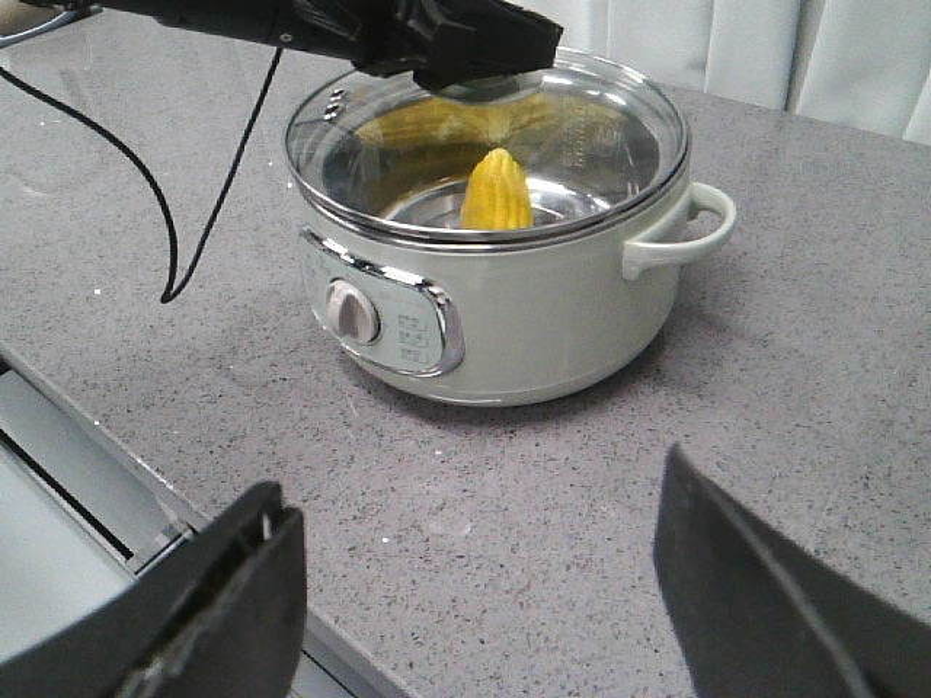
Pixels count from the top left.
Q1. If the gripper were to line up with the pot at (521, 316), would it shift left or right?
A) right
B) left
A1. A

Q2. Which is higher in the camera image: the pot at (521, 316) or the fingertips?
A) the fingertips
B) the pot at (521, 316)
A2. B

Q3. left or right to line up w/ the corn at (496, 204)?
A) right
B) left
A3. A

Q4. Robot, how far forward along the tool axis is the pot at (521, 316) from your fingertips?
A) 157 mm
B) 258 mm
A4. B

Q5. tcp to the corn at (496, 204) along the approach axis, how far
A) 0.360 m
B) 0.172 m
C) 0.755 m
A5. A

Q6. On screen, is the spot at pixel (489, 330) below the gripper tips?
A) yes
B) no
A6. B

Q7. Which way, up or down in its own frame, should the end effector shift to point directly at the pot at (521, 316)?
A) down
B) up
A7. A

